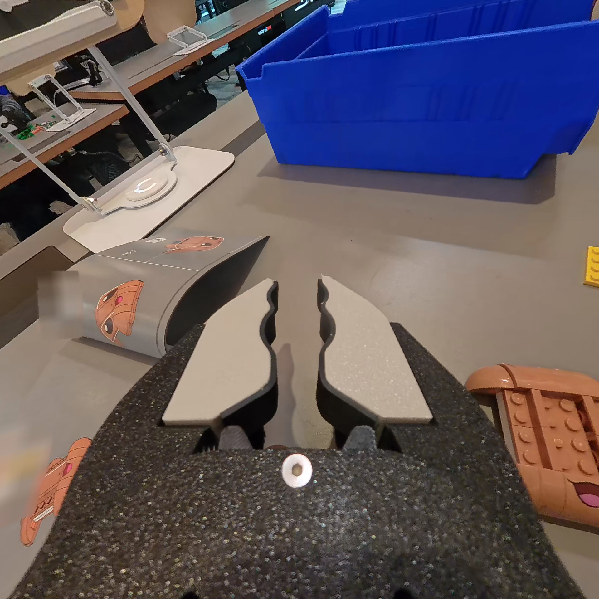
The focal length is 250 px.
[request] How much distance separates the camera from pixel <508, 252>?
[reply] 7.4 inches
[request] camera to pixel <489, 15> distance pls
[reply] 10.9 inches
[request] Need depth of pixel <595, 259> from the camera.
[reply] 6.6 inches
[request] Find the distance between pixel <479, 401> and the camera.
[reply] 5.5 inches
